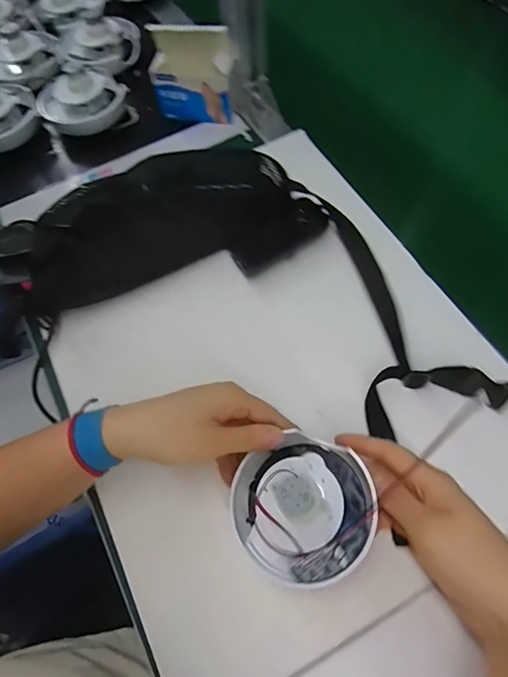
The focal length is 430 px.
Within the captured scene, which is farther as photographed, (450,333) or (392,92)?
(392,92)

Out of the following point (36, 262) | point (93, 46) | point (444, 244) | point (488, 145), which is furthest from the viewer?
point (444, 244)

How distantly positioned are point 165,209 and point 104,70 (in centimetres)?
28.8

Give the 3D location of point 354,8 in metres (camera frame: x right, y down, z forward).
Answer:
(0.137, -0.451, 0.595)

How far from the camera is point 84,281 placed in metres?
0.446

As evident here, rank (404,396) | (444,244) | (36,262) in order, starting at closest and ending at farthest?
(404,396) < (36,262) < (444,244)

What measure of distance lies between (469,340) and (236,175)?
0.289 meters

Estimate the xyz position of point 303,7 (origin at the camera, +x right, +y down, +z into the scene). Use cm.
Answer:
(6.3, -42.5, 55.8)

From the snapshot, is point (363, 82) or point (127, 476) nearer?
point (127, 476)

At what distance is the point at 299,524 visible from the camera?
30.8 cm

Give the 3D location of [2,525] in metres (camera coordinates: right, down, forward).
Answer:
(-0.182, 0.135, 0.314)

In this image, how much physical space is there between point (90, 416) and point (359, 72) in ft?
2.088

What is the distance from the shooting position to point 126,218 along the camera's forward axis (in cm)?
43.9

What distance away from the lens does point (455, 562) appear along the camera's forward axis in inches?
10.70

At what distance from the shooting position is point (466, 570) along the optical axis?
0.883 feet

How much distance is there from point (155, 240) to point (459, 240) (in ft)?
2.005

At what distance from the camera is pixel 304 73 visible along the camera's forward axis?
2.034 feet

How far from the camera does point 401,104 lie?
0.710 metres

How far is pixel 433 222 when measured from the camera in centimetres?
81.2

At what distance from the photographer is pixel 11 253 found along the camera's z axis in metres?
0.435

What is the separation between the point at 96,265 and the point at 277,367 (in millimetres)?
215

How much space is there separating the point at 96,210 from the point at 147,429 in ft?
0.803

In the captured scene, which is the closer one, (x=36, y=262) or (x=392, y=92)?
(x=36, y=262)
